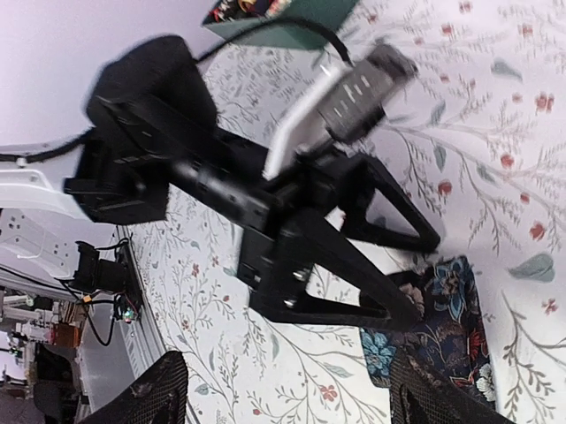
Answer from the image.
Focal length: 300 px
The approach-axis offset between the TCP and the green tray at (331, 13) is 33.2 centimeters.
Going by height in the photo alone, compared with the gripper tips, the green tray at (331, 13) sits higher.
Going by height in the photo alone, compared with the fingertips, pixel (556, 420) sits lower.
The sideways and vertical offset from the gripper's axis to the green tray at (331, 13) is 5.9 centimeters right and 17.4 centimeters up.
